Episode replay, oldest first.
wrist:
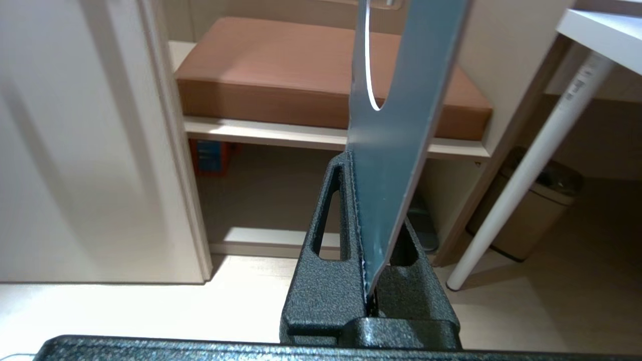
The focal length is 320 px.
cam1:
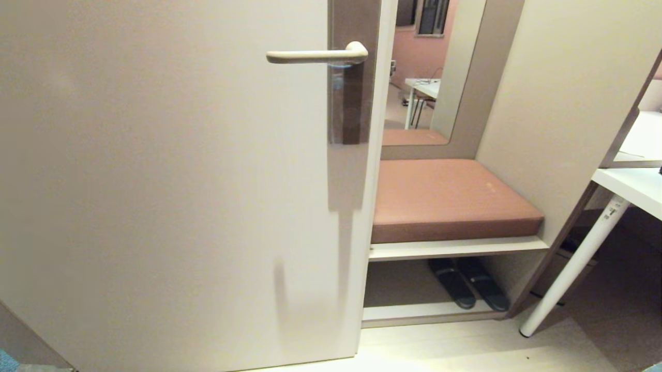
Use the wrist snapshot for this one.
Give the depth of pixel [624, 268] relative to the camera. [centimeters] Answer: 109.5 cm.
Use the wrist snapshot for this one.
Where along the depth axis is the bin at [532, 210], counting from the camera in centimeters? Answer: 93.3 cm.
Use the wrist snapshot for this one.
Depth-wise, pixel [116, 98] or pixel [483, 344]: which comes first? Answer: Pixel [116, 98].
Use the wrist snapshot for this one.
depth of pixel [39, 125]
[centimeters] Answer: 54.1 cm.
